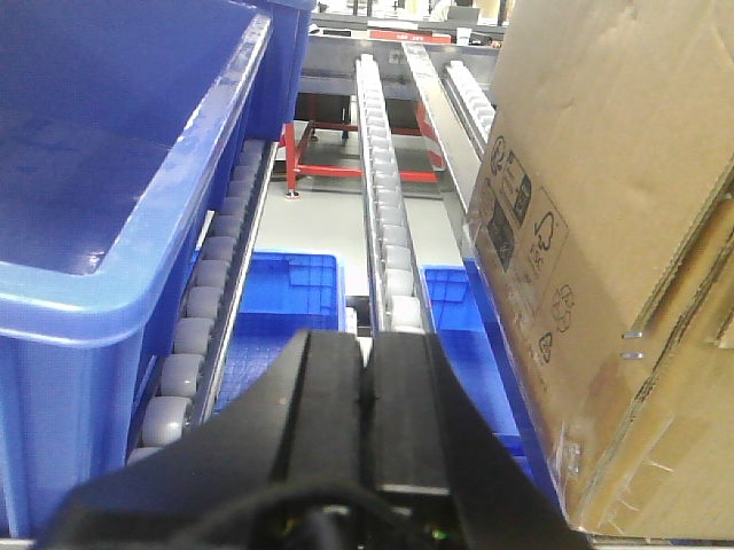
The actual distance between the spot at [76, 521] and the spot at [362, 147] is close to 0.666 metres.
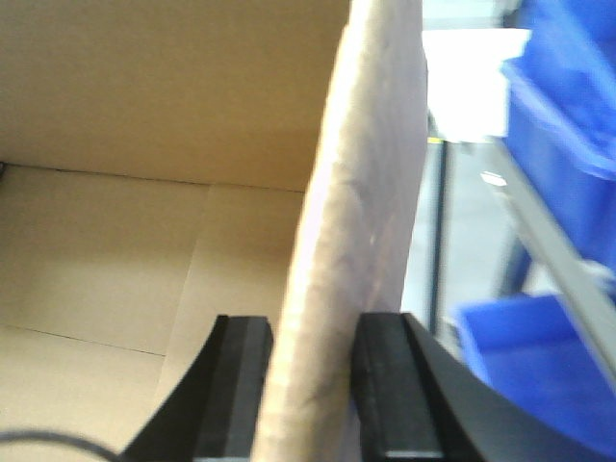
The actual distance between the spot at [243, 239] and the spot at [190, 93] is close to 0.126 metres.
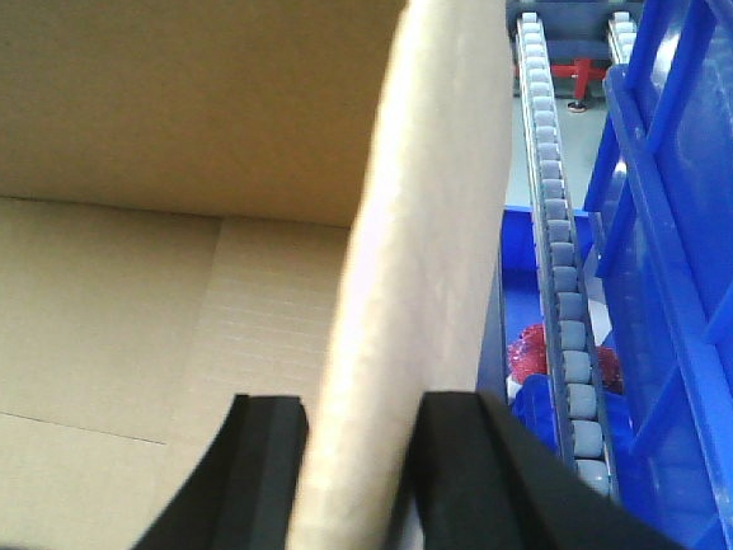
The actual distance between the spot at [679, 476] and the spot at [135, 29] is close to 0.433 metres.
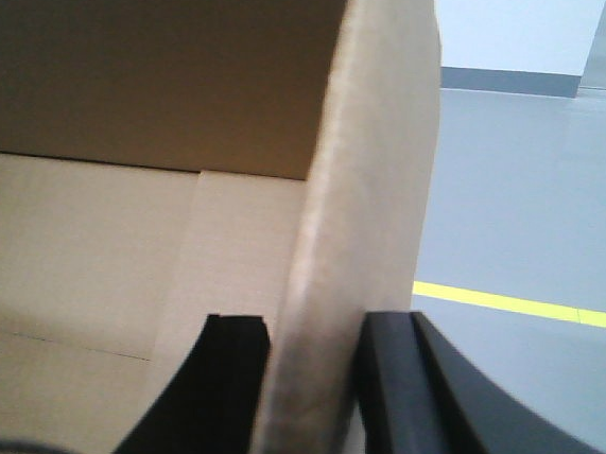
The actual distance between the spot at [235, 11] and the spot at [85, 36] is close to 0.071 metres.
